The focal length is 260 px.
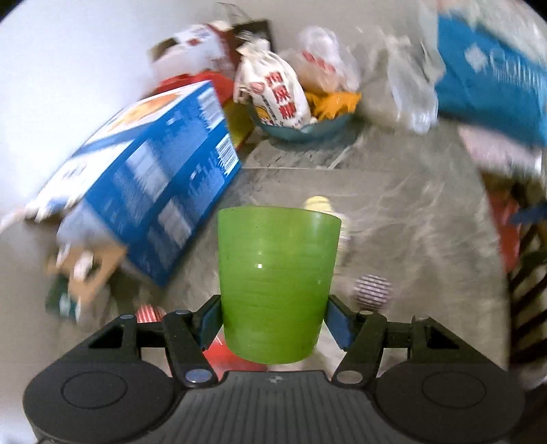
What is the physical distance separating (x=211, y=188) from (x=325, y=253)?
37.0 centimetres

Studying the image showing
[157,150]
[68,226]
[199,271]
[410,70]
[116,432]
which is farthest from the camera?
[410,70]

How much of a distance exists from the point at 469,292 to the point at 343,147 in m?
0.363

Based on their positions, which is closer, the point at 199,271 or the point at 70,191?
the point at 70,191

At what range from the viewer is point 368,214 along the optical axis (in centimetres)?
37.4

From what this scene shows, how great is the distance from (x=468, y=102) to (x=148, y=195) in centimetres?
67.8

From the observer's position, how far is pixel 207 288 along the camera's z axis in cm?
36.6

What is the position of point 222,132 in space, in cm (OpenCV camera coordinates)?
(-9.6, -20.6, 44.6)

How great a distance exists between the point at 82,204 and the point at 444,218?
1.624 feet

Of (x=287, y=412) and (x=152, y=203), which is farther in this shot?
(x=152, y=203)

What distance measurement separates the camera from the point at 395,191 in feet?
1.277

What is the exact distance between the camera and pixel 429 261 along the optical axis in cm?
30.3

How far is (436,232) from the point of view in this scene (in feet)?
1.068

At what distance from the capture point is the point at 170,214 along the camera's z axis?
37.0cm

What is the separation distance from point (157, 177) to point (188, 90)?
176 millimetres

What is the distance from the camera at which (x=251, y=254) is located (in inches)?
4.72

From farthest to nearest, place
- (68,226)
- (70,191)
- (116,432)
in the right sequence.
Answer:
(70,191) > (68,226) > (116,432)

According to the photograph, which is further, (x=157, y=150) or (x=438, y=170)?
(x=438, y=170)

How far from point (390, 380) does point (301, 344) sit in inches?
3.03

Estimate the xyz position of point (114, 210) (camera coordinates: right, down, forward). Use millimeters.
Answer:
(-196, -38, 270)

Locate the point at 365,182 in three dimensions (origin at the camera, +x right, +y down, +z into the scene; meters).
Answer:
(0.161, -0.103, 0.417)

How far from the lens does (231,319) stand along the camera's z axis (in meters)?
0.131

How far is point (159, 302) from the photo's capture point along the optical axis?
370 millimetres
